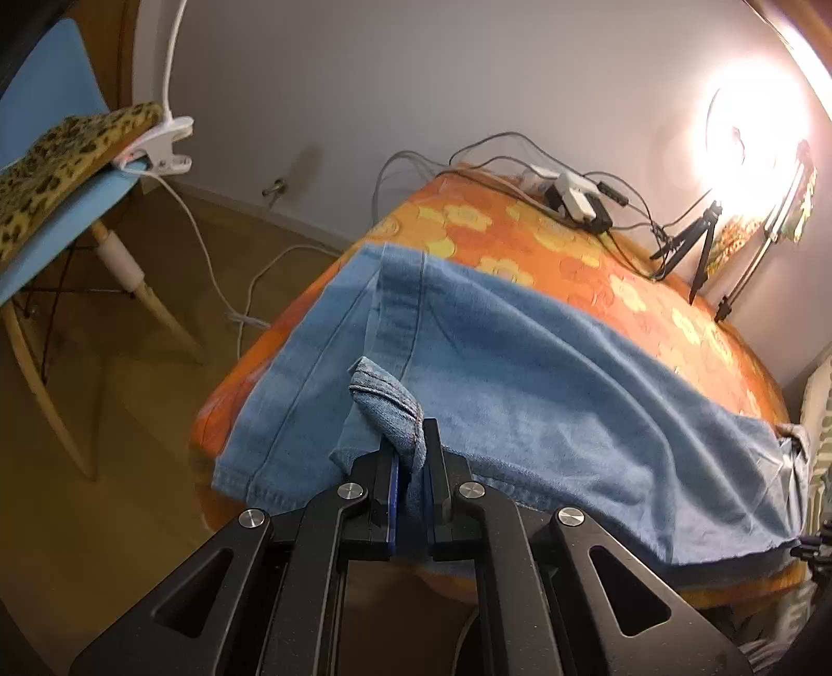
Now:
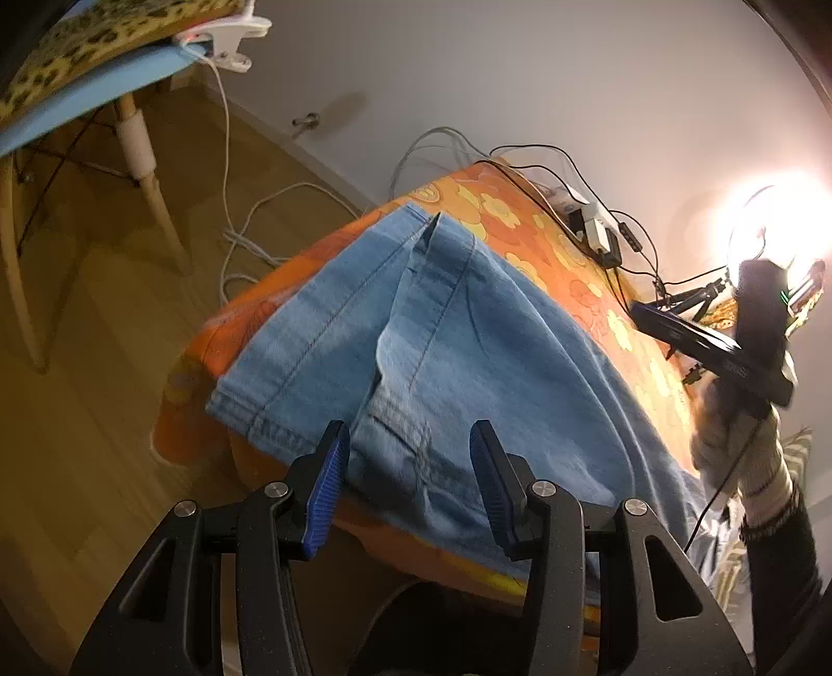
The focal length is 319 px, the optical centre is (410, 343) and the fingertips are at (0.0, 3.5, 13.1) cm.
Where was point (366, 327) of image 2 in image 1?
[337, 379]
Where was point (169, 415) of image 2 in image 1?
[204, 494]
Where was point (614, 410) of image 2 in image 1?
[629, 378]
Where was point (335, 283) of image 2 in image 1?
[303, 347]
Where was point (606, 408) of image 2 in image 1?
[618, 380]
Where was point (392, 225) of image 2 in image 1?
[351, 272]
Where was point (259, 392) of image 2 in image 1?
[249, 464]
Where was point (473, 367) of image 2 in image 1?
[457, 377]
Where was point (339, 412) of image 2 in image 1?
[319, 466]
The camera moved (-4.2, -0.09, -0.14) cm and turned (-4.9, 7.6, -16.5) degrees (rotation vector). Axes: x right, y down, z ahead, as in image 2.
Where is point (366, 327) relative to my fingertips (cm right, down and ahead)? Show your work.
Same point in image 1: (337, 379)
Lens distortion: small
With the camera's turn undone = (337, 379) rotated by (4.9, -7.6, 16.5) degrees = (288, 324)
Disparity in x = 288 - 366 = -78 px
Pixels from centre = 288 - 410 = -122 px
Depth = (focal length * move right - pixels from centre * move ahead) / disparity = (319 * (-4.2) - (-122) * (-0.14)) / (-78) = (-1339.8 - 17.08) / (-78) = -1356.88 / (-78) = 17.4 cm
Right of the camera = (x - centre x) * depth / focal length = (366 - 410) * 17.4 / 319 = -2.4 cm
Down from the camera = (y - centre y) * depth / focal length = (327 - 343) * 17.4 / 319 = -0.9 cm
Offset = (right, down, depth) - fingertips = (-2.4, -0.9, 17.4) - (0.0, 3.5, 13.1) = (-2.4, -4.4, 4.3) cm
Between the fingers? no
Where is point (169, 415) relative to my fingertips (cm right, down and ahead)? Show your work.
Same point in image 1: (204, 494)
Lens distortion: too large to triangulate
Depth: about 18.5 cm
Right of the camera: about -18.1 cm
Down from the camera: about 5.4 cm
Offset = (right, down, depth) - fingertips = (-18.1, 5.4, 18.5) - (0.0, 3.5, 13.1) = (-18.1, 1.9, 5.4) cm
Between the fingers? no
